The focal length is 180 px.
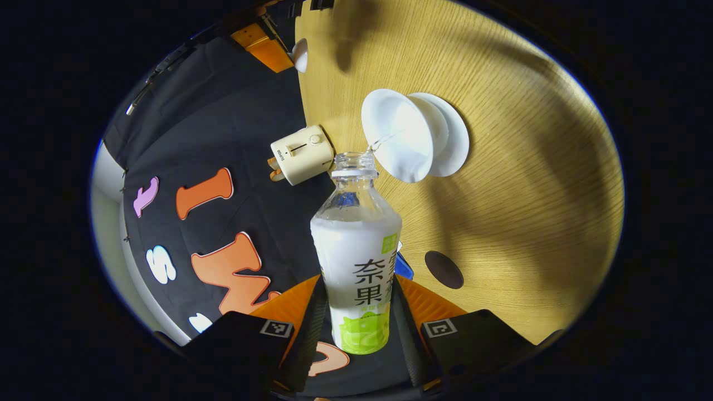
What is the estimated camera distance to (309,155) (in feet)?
1.49

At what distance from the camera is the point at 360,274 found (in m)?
0.09

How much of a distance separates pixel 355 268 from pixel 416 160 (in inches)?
4.99

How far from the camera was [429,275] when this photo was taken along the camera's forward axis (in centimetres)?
34.1

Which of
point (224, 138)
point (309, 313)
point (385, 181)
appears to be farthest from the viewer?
point (224, 138)

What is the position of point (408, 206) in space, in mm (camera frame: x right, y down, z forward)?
(84, 5, 278)

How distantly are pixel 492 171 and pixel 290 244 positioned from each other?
0.60 meters

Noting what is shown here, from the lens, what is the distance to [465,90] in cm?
9.3

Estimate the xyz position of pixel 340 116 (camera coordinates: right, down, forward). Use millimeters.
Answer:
(-34, -210, 332)

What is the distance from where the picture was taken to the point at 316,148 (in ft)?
1.49

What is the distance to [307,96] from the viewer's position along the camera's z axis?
1.477 feet

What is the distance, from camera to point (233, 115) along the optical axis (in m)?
0.59

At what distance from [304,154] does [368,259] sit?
42.9 centimetres

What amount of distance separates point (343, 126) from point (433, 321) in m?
0.38

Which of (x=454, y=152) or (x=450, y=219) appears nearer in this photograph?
(x=454, y=152)

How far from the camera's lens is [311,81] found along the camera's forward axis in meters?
0.36

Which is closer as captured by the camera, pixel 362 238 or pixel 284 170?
pixel 362 238

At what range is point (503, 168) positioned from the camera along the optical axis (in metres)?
0.10

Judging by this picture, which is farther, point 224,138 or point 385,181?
point 224,138

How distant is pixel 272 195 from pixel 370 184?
0.61 meters

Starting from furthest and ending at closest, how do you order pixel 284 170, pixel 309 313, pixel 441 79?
pixel 284 170 > pixel 441 79 > pixel 309 313

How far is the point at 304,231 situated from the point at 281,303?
21.00 inches

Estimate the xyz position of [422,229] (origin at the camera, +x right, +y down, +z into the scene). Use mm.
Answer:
(107, 46, 269)
